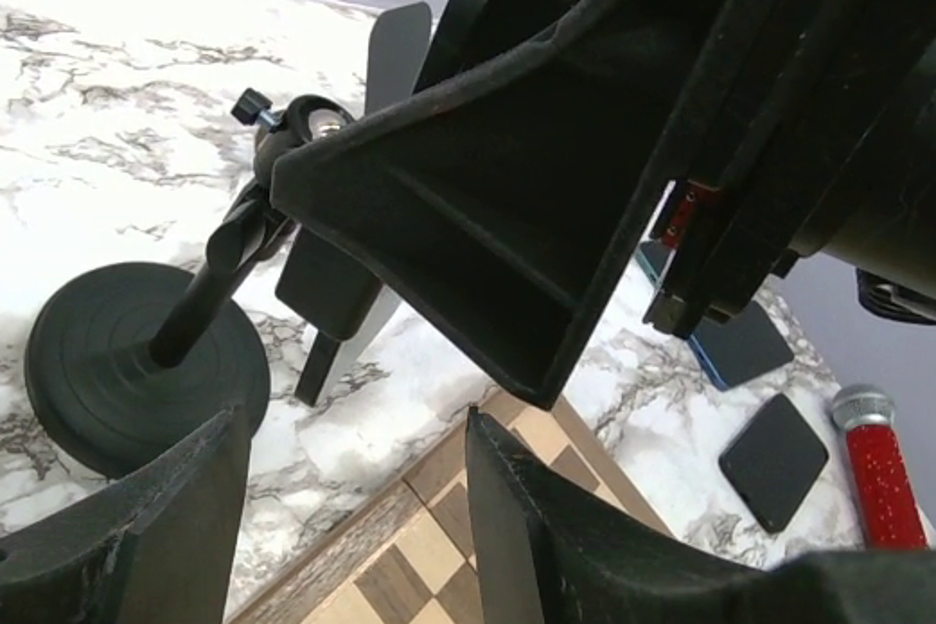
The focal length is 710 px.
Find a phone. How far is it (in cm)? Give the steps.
Position in the image: (778, 455)
Endpoints: (744, 430), (806, 493)
Size in the image = sqrt((806 - 744)^2 + (493 - 430)^2) = 88 px
Actual size: about 7.3 cm
Depth = focal length * actual size / size in the image = 710 * 7.3 / 88 = 58.9 cm
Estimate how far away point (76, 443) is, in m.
0.296
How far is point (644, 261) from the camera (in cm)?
62.9
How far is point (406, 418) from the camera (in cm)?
40.7
